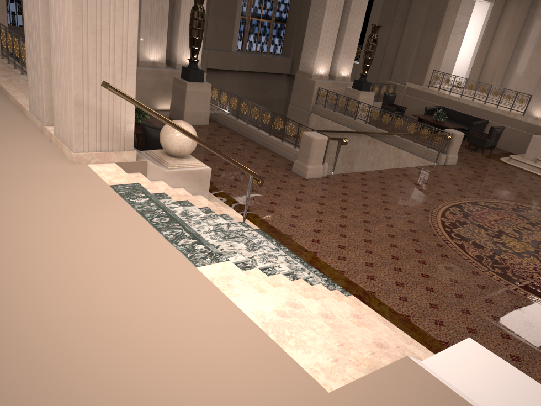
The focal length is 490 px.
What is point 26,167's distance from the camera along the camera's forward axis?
520cm

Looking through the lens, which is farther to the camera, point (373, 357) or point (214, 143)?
point (214, 143)

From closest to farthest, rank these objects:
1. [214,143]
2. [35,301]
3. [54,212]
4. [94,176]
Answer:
[35,301] < [54,212] < [94,176] < [214,143]

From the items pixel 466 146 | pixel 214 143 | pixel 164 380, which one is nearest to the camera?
pixel 164 380

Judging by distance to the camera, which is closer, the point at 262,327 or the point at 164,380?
the point at 164,380

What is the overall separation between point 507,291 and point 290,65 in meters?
18.6

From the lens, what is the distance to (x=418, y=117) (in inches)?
648

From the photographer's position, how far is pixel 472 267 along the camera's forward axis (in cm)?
713

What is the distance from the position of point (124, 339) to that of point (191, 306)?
57 centimetres

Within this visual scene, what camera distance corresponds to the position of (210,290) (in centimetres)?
360

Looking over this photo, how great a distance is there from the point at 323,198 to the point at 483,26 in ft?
51.1

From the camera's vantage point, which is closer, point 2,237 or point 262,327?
point 262,327

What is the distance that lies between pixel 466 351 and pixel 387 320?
1.47 m

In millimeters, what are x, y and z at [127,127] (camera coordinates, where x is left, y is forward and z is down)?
(1656, 5761, -857)

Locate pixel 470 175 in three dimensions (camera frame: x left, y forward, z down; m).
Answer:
(-4.89, 12.09, -0.65)

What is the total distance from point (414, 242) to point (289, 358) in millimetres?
5118

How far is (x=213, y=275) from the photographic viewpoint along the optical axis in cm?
380

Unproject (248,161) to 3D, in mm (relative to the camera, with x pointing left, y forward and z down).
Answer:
(442, 10034, -825)

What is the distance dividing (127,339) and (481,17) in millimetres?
21442

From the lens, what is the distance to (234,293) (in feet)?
11.9

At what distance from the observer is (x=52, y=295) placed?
3206mm

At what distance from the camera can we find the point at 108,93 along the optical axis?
5.48m

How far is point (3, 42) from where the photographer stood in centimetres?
937
